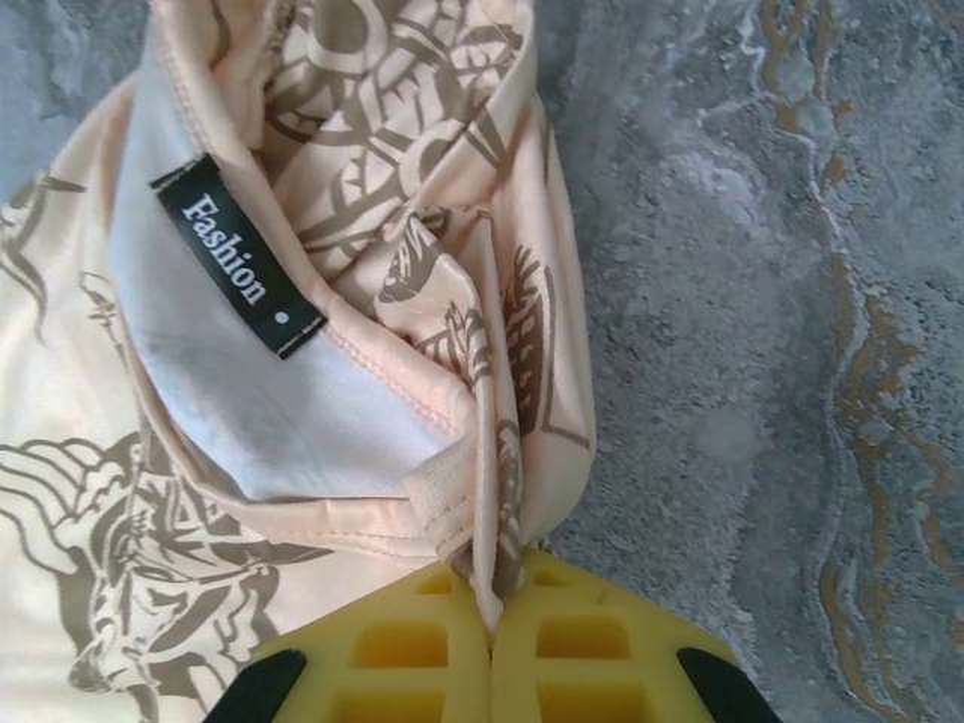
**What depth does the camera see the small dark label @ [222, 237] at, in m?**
Approx. 0.135 m.

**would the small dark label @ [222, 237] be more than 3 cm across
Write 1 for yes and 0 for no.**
0

